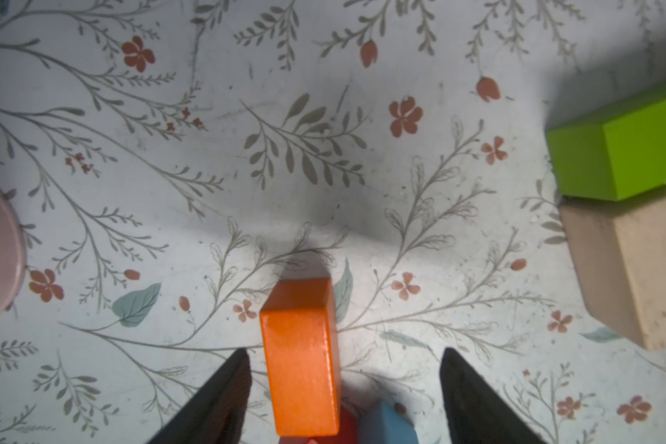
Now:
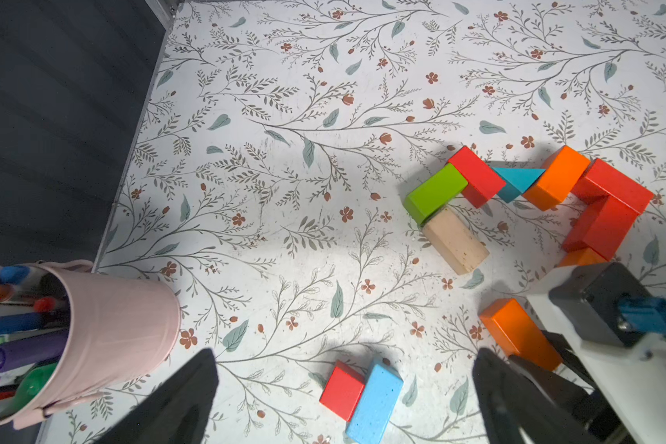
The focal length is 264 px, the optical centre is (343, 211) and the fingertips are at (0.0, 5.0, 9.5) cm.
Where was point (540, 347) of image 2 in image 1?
out of view
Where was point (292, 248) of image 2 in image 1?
[263, 166]
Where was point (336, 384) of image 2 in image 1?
out of view
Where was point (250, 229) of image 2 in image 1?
[166, 88]
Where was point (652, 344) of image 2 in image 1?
out of view
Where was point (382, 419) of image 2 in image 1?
out of view
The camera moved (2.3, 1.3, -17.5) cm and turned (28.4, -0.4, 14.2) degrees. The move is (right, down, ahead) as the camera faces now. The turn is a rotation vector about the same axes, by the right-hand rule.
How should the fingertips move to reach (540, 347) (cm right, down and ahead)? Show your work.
In image 1: out of view, so can't triangulate
Depth ≈ 23.2 cm
Right of the camera ≈ 17.5 cm
Down from the camera ≈ 11.3 cm
Offset = (right, down, depth) - fingertips = (17.5, 11.3, 23.2) - (0.0, 5.0, 9.5) = (17.5, 6.3, 13.7) cm
Would closing now pinch that exact spot? no
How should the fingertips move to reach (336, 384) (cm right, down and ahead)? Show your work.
In image 1: out of view, so can't triangulate
Depth ≈ 23.0 cm
Right of the camera ≈ -0.6 cm
Down from the camera ≈ 14.1 cm
Offset = (right, down, depth) - fingertips = (-0.6, 14.1, 23.0) - (0.0, 5.0, 9.5) = (-0.6, 9.1, 13.5) cm
Would closing now pinch that exact spot? no
